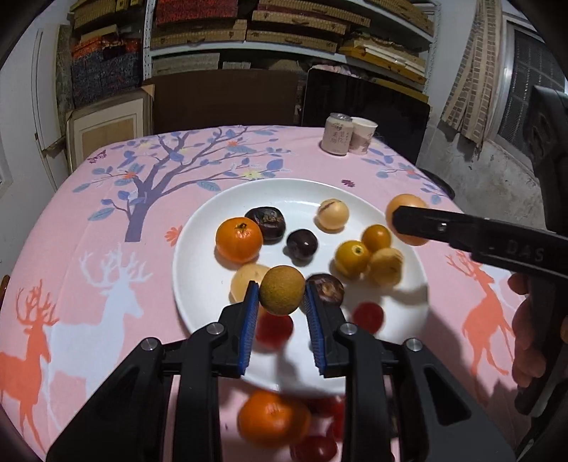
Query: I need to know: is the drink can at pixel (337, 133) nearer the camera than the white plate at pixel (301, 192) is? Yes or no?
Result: No.
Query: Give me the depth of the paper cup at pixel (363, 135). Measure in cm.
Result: It's 45.8 cm away.
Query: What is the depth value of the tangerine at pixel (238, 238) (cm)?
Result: Around 19.4 cm.
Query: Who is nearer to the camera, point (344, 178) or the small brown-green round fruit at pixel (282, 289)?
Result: The small brown-green round fruit at pixel (282, 289), it seems.
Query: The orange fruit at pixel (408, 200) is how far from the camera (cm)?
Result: About 13.6 cm.
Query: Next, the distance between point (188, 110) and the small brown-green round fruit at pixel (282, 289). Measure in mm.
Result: roughly 1255 mm
